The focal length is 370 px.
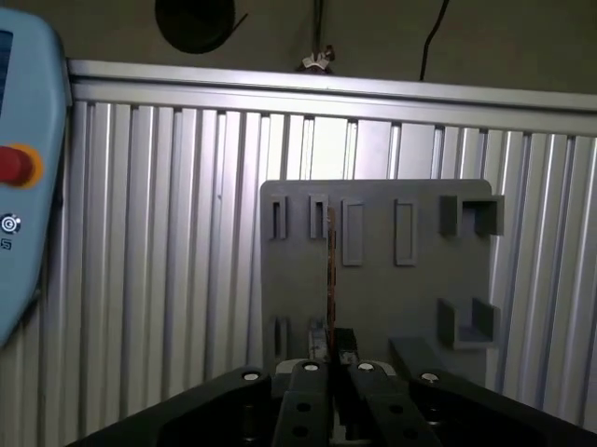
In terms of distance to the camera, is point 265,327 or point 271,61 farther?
point 271,61

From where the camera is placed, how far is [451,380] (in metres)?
0.110

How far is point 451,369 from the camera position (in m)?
0.337

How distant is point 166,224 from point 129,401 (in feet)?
0.572

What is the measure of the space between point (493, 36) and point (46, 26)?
45.07 inches

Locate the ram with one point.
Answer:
(328,270)

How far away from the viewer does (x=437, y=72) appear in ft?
3.460

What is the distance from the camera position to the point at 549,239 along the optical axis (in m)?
0.335

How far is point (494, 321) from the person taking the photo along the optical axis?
30.0cm

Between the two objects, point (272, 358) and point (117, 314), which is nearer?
point (272, 358)

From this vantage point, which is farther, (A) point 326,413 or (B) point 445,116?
(B) point 445,116

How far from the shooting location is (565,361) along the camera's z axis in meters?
0.342

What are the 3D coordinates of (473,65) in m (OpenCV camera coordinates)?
(0.503, -0.468, 1.054)

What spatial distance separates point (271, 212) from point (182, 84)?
142 mm

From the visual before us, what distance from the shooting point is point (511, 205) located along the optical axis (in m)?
0.334

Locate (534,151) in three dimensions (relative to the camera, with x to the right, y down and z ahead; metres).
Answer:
(0.213, -0.069, 0.330)

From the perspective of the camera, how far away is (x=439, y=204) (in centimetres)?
32.6

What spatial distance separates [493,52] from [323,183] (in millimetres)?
1020
